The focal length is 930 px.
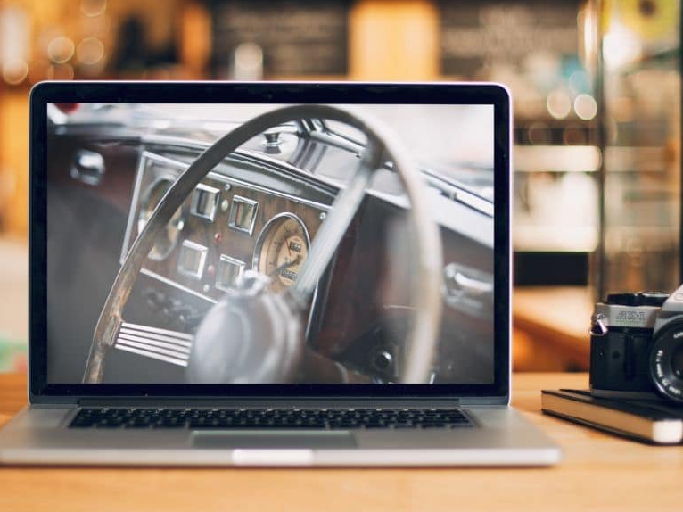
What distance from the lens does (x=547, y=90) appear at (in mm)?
3138

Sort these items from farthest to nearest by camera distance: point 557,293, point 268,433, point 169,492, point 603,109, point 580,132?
point 580,132, point 557,293, point 603,109, point 268,433, point 169,492

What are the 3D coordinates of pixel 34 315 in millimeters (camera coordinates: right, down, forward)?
(-251, 49, 748)

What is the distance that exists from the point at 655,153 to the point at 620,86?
13cm

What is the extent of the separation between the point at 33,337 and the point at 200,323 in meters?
0.14

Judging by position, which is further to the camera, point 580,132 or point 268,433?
point 580,132

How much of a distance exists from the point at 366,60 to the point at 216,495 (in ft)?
9.12

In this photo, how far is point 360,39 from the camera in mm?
3187

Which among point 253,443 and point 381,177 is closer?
point 253,443

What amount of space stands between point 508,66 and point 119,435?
2.93 meters

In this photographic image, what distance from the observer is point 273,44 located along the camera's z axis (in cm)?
342

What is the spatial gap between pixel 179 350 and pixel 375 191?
0.67 feet

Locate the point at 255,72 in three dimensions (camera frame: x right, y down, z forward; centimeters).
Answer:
(-32, -67, 339)

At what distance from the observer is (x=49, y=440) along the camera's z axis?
0.63 m

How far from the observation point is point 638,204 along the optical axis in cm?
166

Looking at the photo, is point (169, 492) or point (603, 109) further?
point (603, 109)

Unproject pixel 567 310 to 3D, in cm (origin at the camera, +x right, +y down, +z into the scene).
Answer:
(44, 11, 184)

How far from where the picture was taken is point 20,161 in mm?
3460

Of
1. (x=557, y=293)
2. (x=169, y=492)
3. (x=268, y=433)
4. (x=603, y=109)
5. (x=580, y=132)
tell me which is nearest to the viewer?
(x=169, y=492)

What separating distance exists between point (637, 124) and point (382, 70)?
1648mm

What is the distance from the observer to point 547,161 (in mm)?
3029

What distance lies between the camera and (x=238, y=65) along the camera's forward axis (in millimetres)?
3391

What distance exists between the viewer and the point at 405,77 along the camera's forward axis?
3.22 metres
